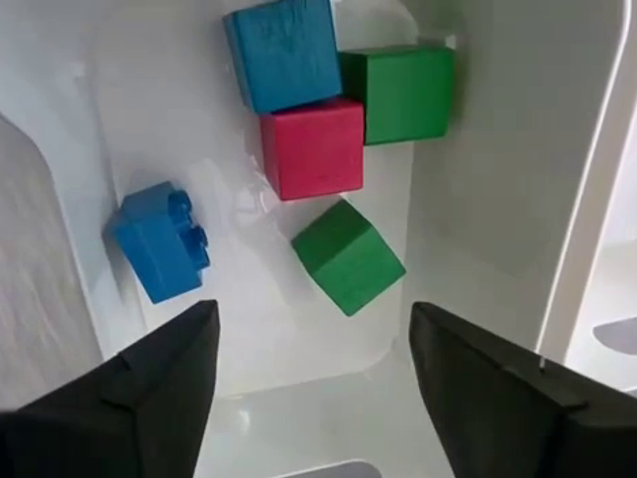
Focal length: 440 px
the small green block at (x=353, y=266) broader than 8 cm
no
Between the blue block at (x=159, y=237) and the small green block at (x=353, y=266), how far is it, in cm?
7 cm
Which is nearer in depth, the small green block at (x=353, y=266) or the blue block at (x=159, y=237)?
the blue block
